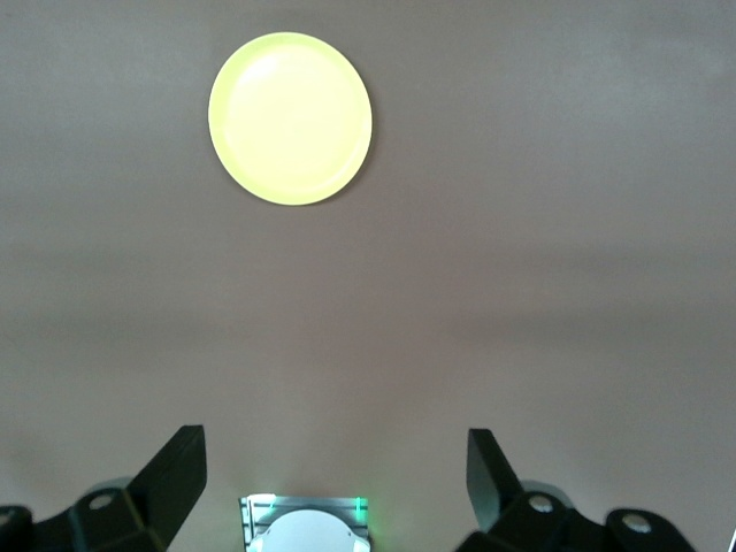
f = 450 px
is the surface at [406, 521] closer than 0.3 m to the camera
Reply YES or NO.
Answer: NO.
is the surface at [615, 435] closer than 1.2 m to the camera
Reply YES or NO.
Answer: YES.
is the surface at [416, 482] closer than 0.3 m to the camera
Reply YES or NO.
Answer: NO.
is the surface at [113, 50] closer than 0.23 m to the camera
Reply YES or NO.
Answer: NO.
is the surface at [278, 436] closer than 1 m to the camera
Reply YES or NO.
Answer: YES.
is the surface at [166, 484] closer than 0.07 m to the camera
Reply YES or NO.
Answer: NO.
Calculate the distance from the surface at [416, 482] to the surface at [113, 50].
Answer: Straight-line distance, the surface at [416, 482] to the surface at [113, 50]: 0.690 m.
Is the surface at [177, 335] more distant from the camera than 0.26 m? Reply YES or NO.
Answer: YES.
